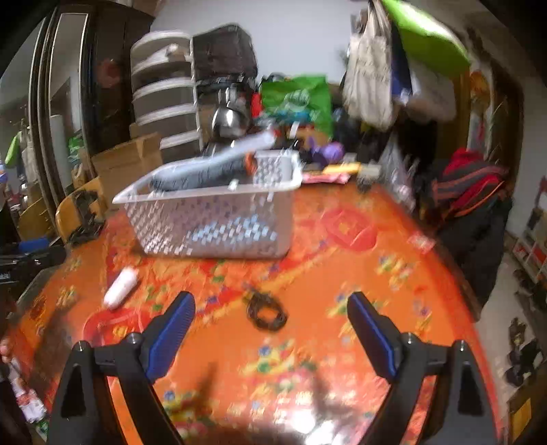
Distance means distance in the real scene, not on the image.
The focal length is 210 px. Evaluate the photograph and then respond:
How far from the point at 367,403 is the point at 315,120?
1142mm

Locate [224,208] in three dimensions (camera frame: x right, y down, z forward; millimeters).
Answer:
(-59, -34, 261)

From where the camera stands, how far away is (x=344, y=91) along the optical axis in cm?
67.2

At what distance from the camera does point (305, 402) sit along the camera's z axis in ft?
0.49

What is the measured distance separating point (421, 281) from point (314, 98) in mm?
1039

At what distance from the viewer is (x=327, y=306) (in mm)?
245

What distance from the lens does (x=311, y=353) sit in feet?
0.64

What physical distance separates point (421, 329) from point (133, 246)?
52.4cm

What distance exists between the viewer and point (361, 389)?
0.15m

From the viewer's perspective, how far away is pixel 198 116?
2.128 ft

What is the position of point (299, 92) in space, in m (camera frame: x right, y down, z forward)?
(0.149, -0.742, 0.905)

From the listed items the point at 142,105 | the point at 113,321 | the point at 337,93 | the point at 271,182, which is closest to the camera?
the point at 113,321

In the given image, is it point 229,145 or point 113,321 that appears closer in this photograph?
point 113,321

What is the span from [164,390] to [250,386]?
0.307 ft

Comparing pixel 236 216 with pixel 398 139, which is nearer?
pixel 236 216

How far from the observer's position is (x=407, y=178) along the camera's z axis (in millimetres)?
710

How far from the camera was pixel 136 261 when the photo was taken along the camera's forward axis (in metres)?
0.34
